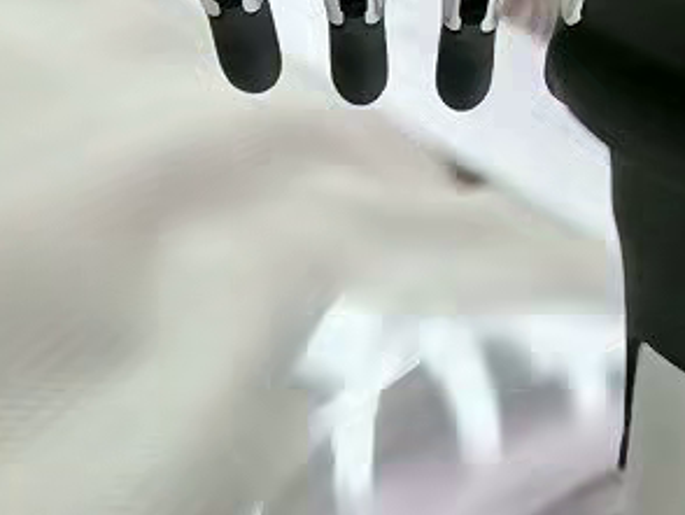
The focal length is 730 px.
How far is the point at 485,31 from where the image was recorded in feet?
0.494

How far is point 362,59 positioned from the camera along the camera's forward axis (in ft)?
0.531

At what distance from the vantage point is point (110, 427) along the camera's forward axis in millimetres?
134

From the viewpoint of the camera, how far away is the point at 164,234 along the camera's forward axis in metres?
0.195

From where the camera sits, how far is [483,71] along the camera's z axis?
0.161 metres

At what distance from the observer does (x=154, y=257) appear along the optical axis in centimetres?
18.4

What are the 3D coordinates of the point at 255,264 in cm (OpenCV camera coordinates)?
(-2.4, 0.2, 20.3)

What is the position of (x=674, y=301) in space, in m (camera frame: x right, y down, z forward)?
(0.027, 0.004, 0.057)

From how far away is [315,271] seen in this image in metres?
0.218

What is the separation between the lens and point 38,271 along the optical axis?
160 millimetres

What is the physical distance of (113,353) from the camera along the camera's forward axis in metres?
0.150

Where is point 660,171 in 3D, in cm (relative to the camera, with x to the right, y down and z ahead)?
(2.4, -0.6, 5.2)
